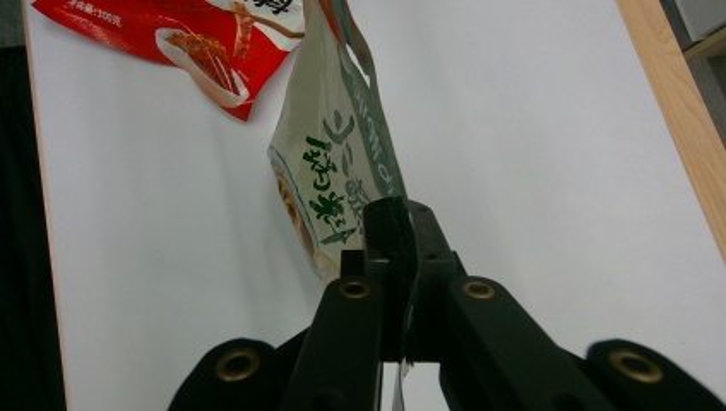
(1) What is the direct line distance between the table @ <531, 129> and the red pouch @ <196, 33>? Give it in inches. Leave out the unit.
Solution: 10.5
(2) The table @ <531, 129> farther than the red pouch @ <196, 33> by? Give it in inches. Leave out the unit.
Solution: 2.5
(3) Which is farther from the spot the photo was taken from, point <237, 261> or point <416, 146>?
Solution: point <416, 146>
